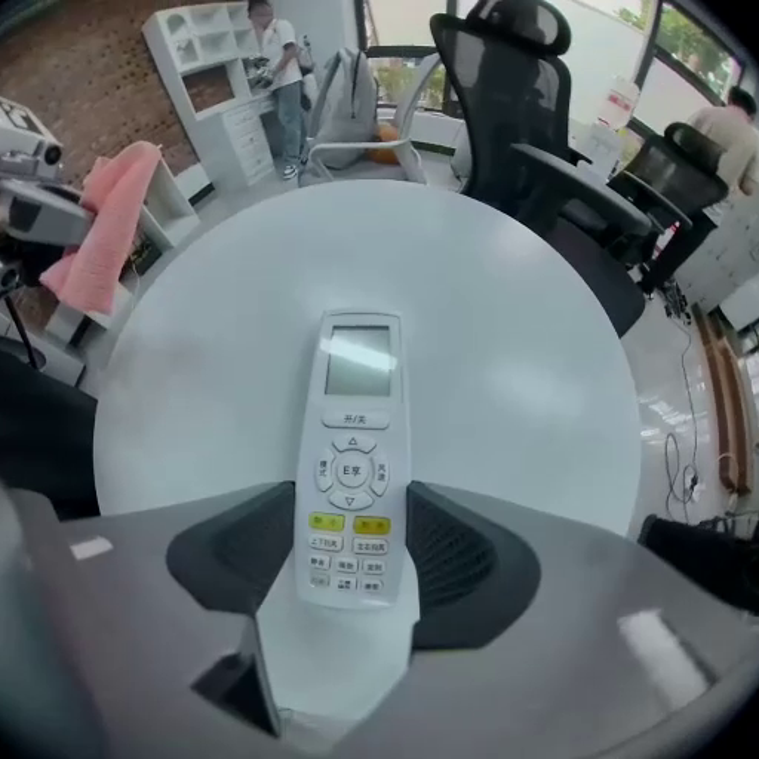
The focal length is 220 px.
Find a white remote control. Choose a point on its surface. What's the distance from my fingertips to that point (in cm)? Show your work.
Where the fingertips would meet: pixel (338, 482), depth: about 10.7 cm
White remote control: pixel (353, 478), depth: about 10.7 cm
Forward = object depth - fingertip depth = 10.7 - 10.7 = 0.0 cm
Right of the fingertips: about 0.7 cm
Down from the fingertips: about -0.2 cm
Distance = sqrt(forward^2 + right^2 + down^2) = sqrt(0.0^2 + 0.7^2 + (-0.2)^2) = 0.7 cm
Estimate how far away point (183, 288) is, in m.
0.20
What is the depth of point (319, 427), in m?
0.12
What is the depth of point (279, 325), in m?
0.18
